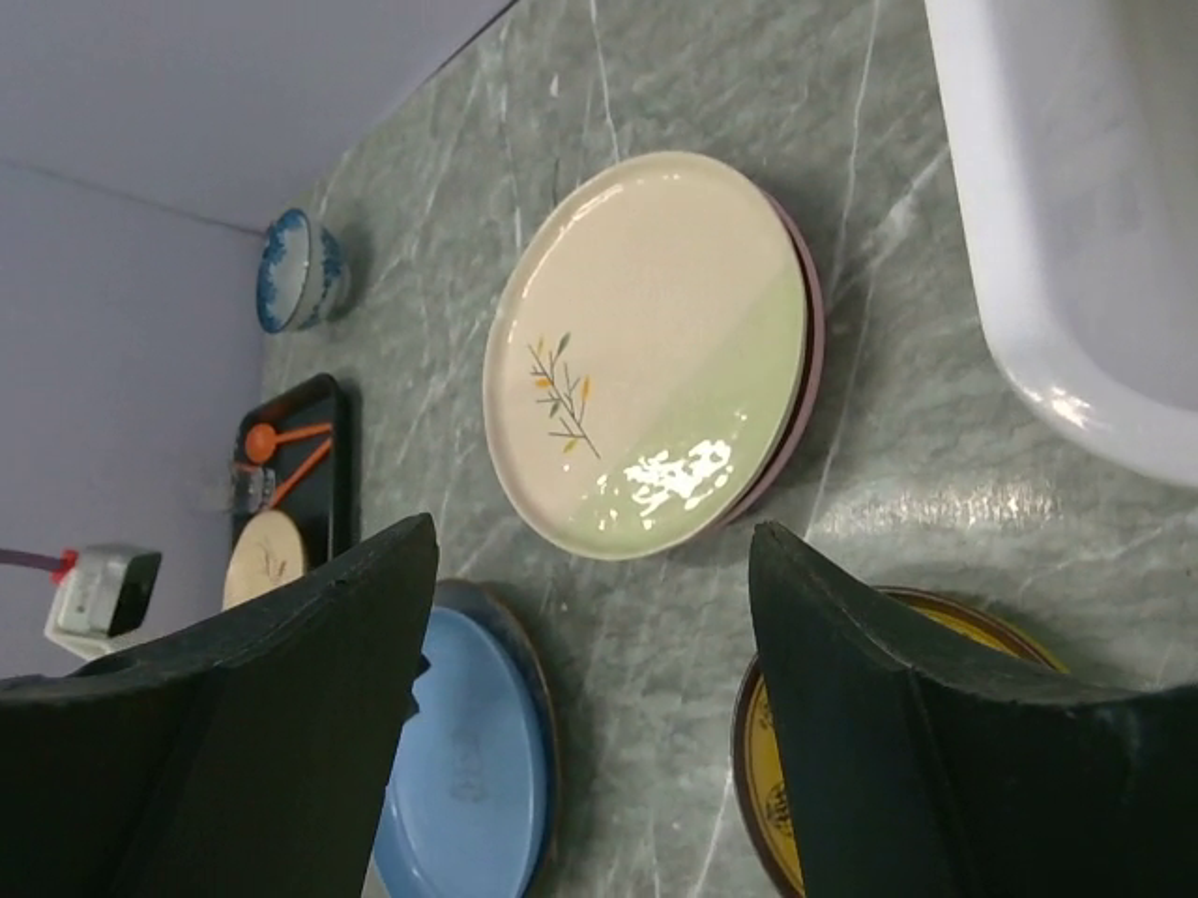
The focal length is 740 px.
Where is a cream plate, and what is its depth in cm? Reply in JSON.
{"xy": [648, 354], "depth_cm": 37.2}
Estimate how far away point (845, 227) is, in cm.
34.6
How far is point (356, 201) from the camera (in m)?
0.72
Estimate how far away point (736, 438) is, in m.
0.33
